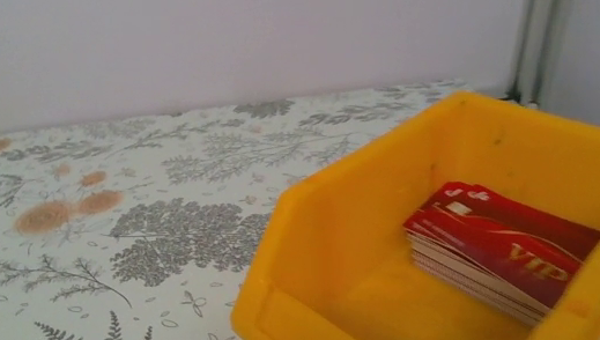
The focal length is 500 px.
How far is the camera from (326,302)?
0.827 ft

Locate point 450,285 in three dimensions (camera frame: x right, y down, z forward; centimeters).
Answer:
(8.0, 6.2, 26.6)

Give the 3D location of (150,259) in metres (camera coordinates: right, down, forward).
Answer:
(-0.093, 0.056, 0.301)

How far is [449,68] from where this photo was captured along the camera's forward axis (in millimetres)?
513

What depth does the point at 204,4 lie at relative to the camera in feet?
1.466

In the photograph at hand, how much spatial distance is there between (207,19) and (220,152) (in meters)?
0.128

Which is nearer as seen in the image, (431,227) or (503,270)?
(503,270)

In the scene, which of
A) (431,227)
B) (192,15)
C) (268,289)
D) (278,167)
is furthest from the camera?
(192,15)

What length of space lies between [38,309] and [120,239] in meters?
0.068

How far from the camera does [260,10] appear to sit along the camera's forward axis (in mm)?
458

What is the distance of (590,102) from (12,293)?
0.463 meters

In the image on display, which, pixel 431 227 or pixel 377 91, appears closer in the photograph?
pixel 431 227

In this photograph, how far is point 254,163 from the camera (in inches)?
15.52

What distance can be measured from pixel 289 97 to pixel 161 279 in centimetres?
26.3

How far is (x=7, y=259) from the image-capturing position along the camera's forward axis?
30.9 centimetres

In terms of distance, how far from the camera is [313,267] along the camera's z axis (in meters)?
0.234

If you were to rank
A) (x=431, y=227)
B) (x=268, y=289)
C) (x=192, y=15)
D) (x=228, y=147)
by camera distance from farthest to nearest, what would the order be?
(x=192, y=15)
(x=228, y=147)
(x=431, y=227)
(x=268, y=289)

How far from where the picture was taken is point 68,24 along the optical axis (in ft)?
1.437

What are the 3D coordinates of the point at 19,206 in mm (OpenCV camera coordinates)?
(-215, 27, 362)

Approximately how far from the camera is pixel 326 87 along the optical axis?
1.663 ft

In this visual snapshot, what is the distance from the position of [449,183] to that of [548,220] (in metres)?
0.056

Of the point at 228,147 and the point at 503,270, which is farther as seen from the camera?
the point at 228,147

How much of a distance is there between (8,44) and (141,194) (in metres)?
0.209
